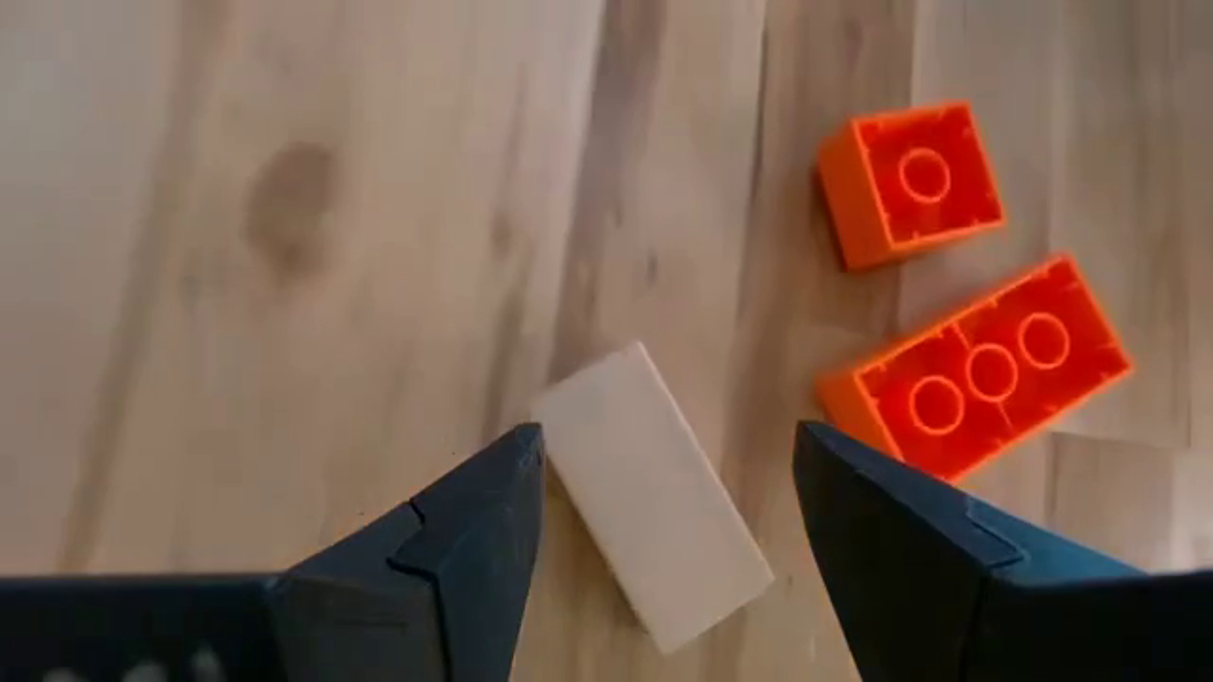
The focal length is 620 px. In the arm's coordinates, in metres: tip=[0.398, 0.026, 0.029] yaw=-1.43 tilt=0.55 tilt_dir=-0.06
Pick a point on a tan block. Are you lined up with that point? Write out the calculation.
Tan block: at (651, 497)
Spot straight below the gripper: (651, 450)
Offset right in the picture ≈ 0.000 m
Offset up in the picture ≈ -0.010 m
Picture right, in the arm's axes = (cos(yaw), sin(yaw)) = (cos(-1.43), sin(-1.43)) = (0.140, -0.990)
Picture up, in the arm's axes = (-sin(yaw), cos(yaw)) = (0.990, 0.140)
Move = offset right · picture right + offset up · picture up = 0.000 · (0.140, -0.990) + (-0.010) · (0.990, 0.140) = (-0.010, -0.001) m
New position = tip + move = (0.398, 0.026) + (-0.010, -0.001) = (0.388, 0.025) m
Distance to move = √((-0.010)² + (-0.001)²) = 0.010 m
Lined up (within 0.02 m)? 0.010 < 0.02, so yes
